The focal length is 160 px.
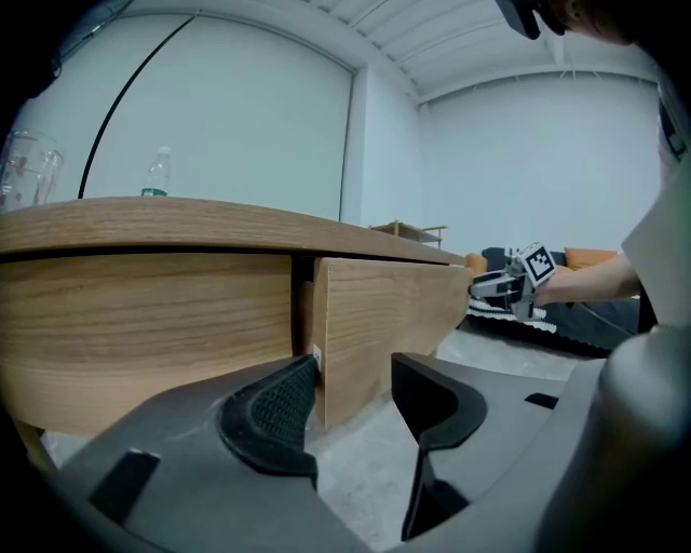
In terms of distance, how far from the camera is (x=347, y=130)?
115.8 centimetres

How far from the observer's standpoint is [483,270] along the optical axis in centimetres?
102.6

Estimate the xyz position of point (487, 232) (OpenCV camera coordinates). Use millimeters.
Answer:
(1319, -416, 1281)

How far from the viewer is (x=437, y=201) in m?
1.62

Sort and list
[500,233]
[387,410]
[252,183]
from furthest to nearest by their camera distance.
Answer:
[500,233] → [252,183] → [387,410]

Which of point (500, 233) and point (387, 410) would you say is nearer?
point (387, 410)

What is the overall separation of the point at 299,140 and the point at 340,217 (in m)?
0.65

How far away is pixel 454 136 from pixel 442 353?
224.3 centimetres

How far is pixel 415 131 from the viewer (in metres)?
1.50

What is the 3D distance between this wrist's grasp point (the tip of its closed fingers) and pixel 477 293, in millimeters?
335

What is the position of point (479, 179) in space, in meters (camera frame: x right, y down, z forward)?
(1.318, -0.982, 1.266)

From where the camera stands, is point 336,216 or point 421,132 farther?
point 421,132

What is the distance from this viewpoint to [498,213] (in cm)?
118.6

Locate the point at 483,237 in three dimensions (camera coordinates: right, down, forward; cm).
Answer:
(128.9, -37.8, 131.5)

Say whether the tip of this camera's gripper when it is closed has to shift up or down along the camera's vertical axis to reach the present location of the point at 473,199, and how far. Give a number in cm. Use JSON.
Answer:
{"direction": "up", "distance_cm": 83.4}

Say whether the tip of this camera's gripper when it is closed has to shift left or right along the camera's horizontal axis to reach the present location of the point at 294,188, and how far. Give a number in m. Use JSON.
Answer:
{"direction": "left", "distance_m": 0.380}

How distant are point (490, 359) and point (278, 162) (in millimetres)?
1649

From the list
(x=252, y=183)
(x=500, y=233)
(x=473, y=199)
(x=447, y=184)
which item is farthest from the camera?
(x=447, y=184)

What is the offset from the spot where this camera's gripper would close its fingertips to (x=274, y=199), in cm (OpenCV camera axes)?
(-47.6, -52.7, 79.3)

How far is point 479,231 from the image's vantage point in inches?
52.57

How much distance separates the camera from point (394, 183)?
4.275ft

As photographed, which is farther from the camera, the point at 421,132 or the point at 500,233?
the point at 421,132

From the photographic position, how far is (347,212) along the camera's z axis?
120.0cm

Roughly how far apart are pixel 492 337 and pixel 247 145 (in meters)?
1.96

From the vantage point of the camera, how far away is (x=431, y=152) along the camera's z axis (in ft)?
5.22

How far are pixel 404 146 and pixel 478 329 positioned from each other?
180.7cm

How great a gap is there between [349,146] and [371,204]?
1.920ft
